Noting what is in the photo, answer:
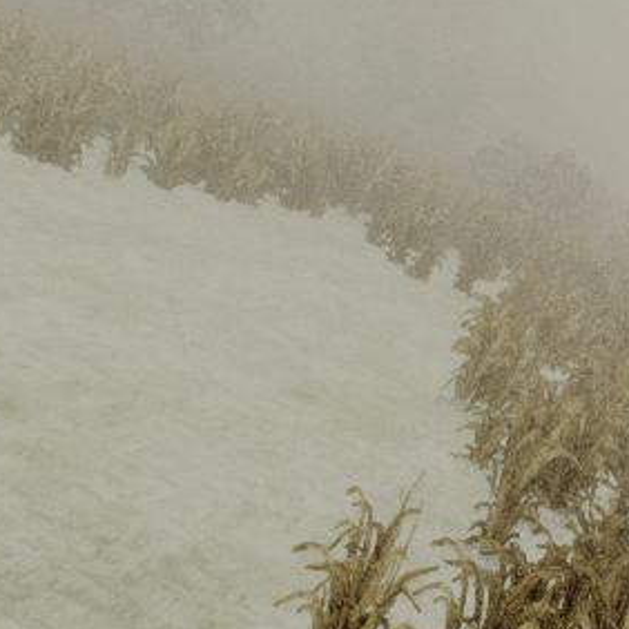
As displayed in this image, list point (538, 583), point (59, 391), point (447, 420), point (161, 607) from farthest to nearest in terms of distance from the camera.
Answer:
point (447, 420) → point (59, 391) → point (161, 607) → point (538, 583)

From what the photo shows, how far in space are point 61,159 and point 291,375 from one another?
20.4 feet

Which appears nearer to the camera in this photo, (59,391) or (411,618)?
(411,618)

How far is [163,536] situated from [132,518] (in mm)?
313

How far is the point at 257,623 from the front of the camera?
6.21 metres

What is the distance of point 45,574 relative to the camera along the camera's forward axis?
6050mm

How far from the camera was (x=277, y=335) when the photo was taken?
11.5 metres

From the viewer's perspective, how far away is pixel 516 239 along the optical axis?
19222 millimetres

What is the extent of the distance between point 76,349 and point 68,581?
11.6 feet

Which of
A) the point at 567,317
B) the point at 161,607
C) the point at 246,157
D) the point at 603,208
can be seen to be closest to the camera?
the point at 161,607

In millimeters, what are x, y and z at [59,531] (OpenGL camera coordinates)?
(-1853, -1582, -6464)

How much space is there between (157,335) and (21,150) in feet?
17.3

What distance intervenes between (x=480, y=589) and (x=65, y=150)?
11.2 m

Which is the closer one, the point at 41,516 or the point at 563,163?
the point at 41,516

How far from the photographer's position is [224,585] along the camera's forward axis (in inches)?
254

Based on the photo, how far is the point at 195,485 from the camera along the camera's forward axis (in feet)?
24.7

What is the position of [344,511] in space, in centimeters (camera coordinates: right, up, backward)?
(40, -195, -788)

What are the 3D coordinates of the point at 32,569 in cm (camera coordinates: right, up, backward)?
(-189, -172, -605)

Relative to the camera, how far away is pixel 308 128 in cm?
1986

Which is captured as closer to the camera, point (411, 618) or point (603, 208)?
point (411, 618)

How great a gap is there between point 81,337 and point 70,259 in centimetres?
241
